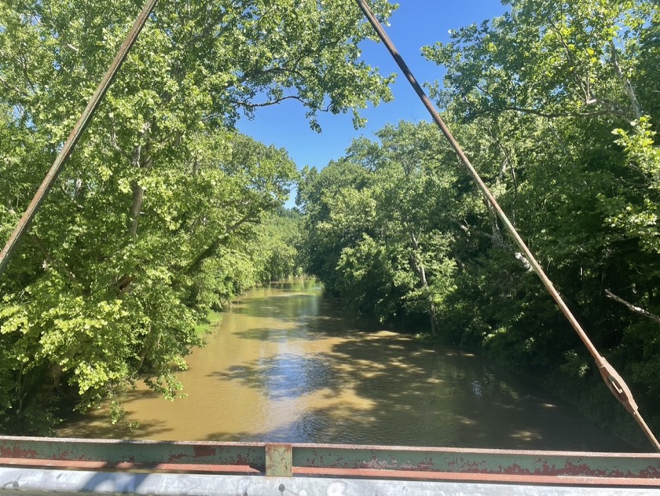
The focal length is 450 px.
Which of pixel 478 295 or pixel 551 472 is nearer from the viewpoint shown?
pixel 551 472

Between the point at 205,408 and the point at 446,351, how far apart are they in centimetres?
1246

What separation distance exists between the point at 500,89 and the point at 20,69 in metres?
12.0

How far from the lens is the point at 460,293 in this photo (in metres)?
21.4

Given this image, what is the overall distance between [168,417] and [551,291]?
1267 centimetres

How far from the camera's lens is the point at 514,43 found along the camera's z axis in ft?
36.8

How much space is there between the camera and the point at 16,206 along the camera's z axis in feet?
28.3

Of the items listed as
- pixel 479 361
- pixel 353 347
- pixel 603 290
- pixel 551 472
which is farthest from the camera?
pixel 353 347

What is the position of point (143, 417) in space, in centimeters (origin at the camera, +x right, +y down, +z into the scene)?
(-530, 482, 1272)

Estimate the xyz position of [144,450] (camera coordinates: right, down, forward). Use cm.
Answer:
(-82, 89, 197)

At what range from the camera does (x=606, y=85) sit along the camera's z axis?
432 inches

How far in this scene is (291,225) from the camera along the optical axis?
71.4 meters

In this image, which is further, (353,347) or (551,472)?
(353,347)

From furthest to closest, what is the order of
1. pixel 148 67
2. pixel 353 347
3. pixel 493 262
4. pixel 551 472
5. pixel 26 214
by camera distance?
pixel 353 347 → pixel 493 262 → pixel 148 67 → pixel 26 214 → pixel 551 472

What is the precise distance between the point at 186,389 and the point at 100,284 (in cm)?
814

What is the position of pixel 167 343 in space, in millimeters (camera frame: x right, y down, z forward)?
(-3874, 2289, 10695)

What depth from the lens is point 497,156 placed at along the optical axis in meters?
17.8

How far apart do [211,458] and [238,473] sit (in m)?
0.21

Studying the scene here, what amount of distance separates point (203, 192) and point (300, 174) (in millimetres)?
4434

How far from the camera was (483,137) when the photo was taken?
17.8 m

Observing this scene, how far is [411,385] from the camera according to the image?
642 inches

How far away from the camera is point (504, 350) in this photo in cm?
1742

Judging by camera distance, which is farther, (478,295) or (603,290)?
(478,295)
